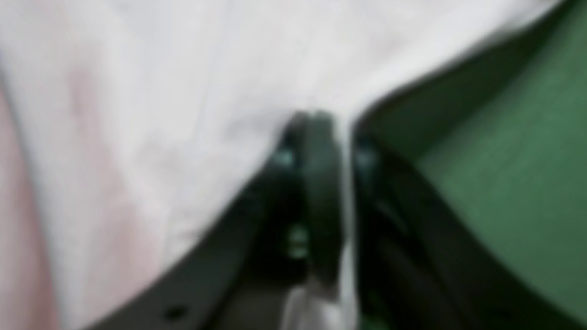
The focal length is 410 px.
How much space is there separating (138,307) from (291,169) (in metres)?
0.045

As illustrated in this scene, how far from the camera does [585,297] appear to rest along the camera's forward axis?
0.089 metres

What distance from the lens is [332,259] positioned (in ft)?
0.319

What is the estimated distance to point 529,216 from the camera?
0.319 feet

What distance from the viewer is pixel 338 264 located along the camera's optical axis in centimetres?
9.7

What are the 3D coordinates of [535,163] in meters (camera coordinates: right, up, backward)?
(0.061, 0.000, -0.097)

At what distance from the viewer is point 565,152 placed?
0.095 metres

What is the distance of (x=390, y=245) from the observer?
0.270 ft

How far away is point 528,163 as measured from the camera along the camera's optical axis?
0.097m

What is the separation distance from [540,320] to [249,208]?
0.181 ft

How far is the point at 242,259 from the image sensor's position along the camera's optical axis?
7.1 centimetres

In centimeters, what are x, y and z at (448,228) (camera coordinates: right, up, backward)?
(2.9, -1.2, -7.3)

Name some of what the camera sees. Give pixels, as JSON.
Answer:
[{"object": "pale pink cotton t-shirt", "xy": [176, 50]}]
